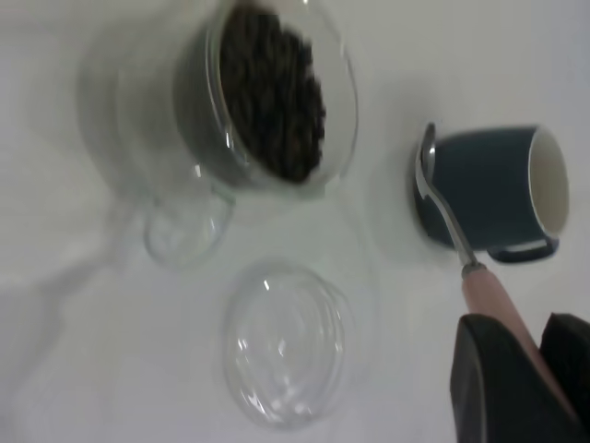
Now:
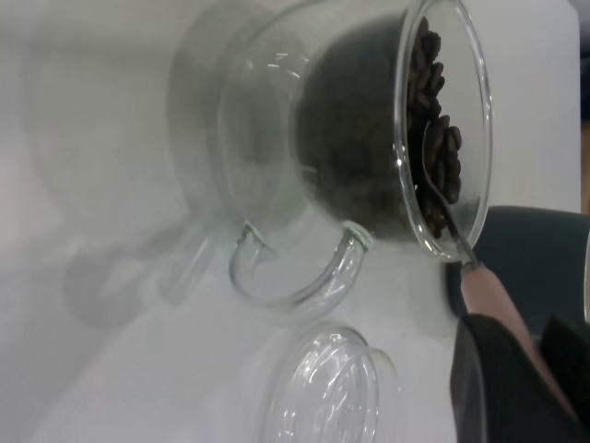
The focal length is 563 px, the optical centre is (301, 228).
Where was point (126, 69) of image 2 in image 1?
[35, 103]
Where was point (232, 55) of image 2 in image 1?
[130, 67]
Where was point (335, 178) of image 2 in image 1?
[199, 153]
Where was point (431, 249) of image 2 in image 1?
[283, 193]
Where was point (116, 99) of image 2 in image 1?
[31, 127]
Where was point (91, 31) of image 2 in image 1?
out of view
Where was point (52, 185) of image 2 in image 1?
out of view
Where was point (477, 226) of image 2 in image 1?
[350, 165]
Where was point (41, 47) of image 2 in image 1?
out of view
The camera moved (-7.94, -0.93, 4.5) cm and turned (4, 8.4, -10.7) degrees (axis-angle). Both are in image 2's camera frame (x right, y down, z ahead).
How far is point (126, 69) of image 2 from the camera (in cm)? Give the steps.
Match in image 1: (35, 103)
Lens distortion: small
Without the rotation = (35, 103) rotated by (-4, -8.4, 10.7) degrees = (-41, 77)
Disparity in x = -41 - 126 = -167 px
Pixels from centre = -41 - 301 = -342 px
Depth = (focal length * move right - pixels from centre * move ahead) / disparity = (563 * (-7.94) - (-342) * 4.5) / (-167) = (-4470.22 - (-1539)) / (-167) = -2931.22 / (-167) = 17.6 cm
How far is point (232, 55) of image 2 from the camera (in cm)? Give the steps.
Match in image 1: (130, 67)
Lens distortion: small
Without the rotation = (130, 67) rotated by (-4, -8.4, 10.7) degrees = (71, 64)
Disparity in x = 71 - 232 = -161 px
Pixels from centre = 71 - 301 = -230 px
Depth = (focal length * move right - pixels from centre * move ahead) / disparity = (563 * (-7.94) - (-230) * 4.5) / (-161) = (-4470.22 - (-1035)) / (-161) = -3435.22 / (-161) = 21.3 cm
